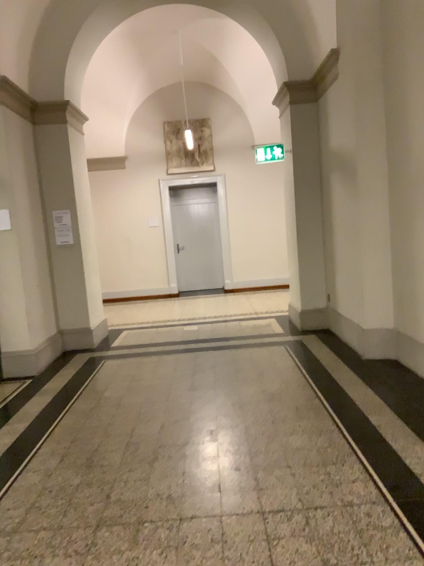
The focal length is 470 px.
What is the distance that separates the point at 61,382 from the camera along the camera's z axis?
450cm

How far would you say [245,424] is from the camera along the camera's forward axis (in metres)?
3.29

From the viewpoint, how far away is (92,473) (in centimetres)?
277

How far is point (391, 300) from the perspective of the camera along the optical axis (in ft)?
14.6

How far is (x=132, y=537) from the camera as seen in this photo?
2.17 meters

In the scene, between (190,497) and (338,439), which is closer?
(190,497)

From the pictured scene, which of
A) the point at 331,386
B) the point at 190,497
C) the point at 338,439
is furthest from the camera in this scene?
the point at 331,386

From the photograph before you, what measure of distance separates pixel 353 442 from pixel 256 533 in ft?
3.42

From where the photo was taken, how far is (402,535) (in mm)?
2057

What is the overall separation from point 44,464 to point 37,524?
2.09ft

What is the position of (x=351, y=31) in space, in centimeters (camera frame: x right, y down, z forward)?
(130, -227, 435)

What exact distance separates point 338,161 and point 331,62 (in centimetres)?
108

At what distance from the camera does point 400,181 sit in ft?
13.4

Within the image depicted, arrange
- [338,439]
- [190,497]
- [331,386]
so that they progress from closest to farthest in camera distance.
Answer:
[190,497], [338,439], [331,386]

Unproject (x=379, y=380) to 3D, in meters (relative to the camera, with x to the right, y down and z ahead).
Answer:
(1.41, 0.86, 3.94)

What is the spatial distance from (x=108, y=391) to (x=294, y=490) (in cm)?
220

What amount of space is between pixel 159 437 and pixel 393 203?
287 centimetres

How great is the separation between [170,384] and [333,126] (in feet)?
10.2

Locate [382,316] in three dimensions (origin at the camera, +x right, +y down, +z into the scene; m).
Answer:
(1.66, 0.38, 4.55)

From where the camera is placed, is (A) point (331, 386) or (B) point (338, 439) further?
(A) point (331, 386)

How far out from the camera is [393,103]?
4.03 meters

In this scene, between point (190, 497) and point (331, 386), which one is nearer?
point (190, 497)

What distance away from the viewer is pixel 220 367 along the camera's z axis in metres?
4.67
